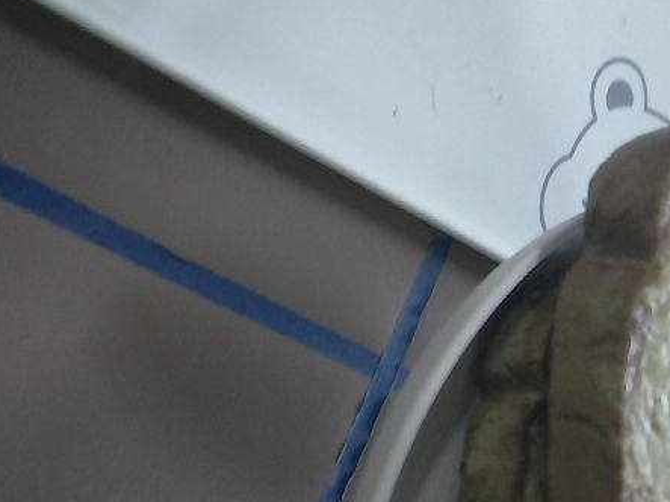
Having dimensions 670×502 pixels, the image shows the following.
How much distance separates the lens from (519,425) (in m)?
0.15

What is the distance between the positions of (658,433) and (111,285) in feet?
0.55

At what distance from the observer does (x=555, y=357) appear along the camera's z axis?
138 millimetres

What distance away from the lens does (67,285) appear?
0.725 ft

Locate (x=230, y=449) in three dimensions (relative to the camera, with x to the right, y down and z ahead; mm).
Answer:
(-38, 72, 252)

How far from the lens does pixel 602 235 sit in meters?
0.14

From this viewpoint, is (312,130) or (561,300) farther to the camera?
(312,130)

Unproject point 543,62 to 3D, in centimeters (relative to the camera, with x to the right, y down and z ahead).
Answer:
(8.8, -7.9, 30.8)

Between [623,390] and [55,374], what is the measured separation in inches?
6.72

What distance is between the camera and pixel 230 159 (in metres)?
0.24

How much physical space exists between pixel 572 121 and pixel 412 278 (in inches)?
4.11

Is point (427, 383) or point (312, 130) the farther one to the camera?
point (312, 130)

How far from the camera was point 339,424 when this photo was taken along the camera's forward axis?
273mm

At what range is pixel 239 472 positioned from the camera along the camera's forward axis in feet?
0.83

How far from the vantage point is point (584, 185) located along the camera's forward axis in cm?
32.4

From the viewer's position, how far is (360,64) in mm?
265

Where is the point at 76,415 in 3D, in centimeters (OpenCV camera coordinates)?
(-8.5, 5.4, 22.5)

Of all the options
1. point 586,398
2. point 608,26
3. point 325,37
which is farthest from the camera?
point 608,26

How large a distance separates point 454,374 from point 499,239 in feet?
0.47

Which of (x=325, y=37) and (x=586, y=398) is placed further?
(x=325, y=37)

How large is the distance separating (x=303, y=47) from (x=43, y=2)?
0.09 meters

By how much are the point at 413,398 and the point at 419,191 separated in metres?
0.14

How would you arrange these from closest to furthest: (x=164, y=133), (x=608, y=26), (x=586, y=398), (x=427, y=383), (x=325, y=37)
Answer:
(x=586, y=398), (x=427, y=383), (x=164, y=133), (x=325, y=37), (x=608, y=26)
